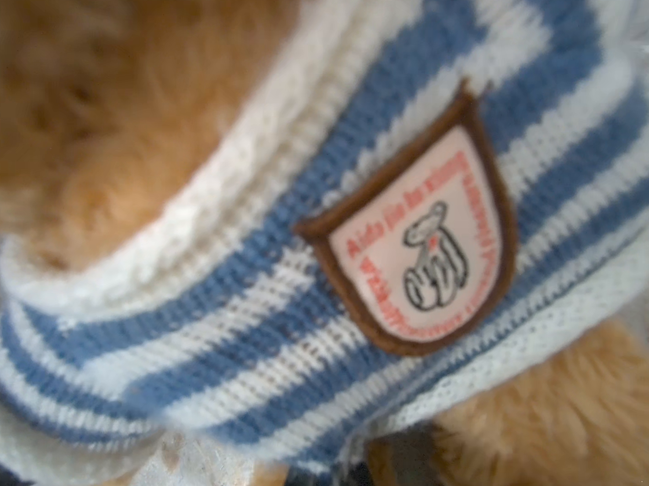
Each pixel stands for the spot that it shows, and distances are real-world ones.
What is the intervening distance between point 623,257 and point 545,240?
2.0 cm

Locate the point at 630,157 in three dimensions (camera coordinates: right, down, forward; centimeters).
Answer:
(5.7, -1.5, 6.0)

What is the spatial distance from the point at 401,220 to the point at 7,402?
91 millimetres

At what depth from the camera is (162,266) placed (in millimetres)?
48

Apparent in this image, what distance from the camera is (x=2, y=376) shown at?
0.064 metres

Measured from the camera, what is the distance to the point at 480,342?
65mm

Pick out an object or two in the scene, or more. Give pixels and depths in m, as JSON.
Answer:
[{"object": "sewn badge", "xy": [416, 251], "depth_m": 0.055}, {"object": "striped sweater", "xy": [231, 275], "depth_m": 0.050}]

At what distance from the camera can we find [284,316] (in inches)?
2.11

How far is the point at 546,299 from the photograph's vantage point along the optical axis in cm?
6.5

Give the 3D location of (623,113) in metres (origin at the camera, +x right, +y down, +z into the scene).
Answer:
(0.054, -0.022, 0.058)

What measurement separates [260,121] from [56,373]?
0.062 m

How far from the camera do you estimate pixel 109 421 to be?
0.067 m

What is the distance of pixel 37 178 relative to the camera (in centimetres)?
5.0

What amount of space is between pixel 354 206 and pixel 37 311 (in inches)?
2.34

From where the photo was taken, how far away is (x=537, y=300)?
6.4cm
